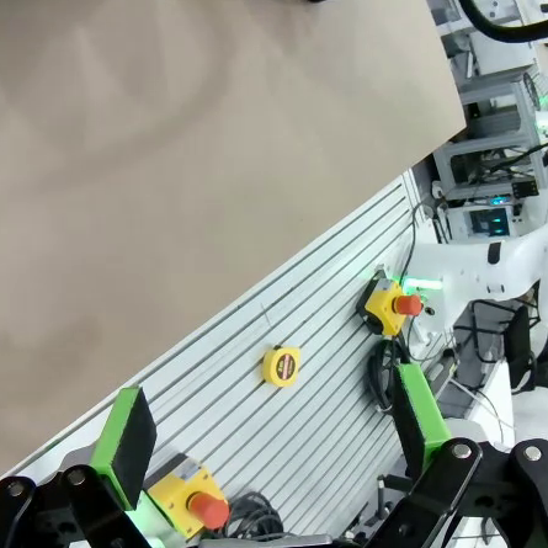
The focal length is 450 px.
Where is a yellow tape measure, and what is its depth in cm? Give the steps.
Pixel: (282, 366)
Edges: (280, 346), (280, 387)
Apparent size = 387 − 346 = 41 px
Real size ≈ 6.1 cm
Depth = focal length × real size ÷ apparent size = 450 × 6.1 ÷ 41 = 67.0 cm
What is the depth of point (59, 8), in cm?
31.2
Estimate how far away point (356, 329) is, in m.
0.81
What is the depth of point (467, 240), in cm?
281.5
